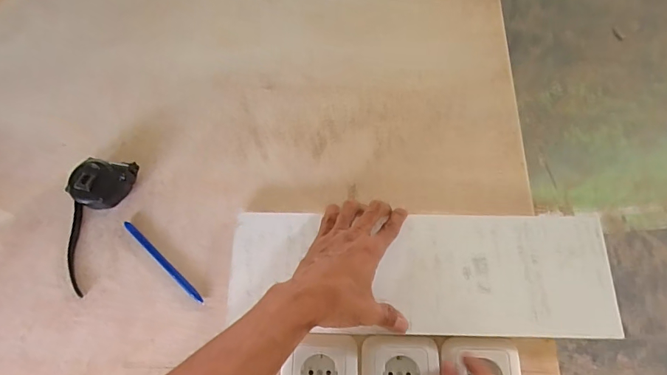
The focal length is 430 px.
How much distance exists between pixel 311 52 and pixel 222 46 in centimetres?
12.3

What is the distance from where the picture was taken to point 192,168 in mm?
529

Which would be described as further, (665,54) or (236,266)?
(665,54)

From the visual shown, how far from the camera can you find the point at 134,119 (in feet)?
1.82

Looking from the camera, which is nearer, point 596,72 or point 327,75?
point 327,75

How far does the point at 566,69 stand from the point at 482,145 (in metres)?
1.20

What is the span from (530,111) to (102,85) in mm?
1347

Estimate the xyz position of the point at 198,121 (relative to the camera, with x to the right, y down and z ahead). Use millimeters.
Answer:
(-173, -85, 550)

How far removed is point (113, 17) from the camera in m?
0.61

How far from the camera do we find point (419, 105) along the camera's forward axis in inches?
22.14

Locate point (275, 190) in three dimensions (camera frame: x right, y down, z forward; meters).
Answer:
(-0.071, 0.003, 0.525)

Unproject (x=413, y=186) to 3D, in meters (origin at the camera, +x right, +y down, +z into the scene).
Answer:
(0.099, -0.001, 0.528)

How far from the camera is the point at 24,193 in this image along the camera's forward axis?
0.52m

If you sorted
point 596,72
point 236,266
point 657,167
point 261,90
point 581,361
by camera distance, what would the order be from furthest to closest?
point 596,72, point 657,167, point 581,361, point 261,90, point 236,266

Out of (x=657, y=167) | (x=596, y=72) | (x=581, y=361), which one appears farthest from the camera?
(x=596, y=72)

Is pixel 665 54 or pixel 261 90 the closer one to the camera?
pixel 261 90

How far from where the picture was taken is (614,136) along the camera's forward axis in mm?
1440

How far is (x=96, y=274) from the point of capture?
0.49 meters

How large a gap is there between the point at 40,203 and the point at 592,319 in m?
0.64

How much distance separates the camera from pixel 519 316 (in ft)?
1.48

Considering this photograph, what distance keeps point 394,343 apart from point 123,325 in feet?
0.98

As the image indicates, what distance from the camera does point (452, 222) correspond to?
0.49 meters

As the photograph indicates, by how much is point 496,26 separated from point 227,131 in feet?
1.29
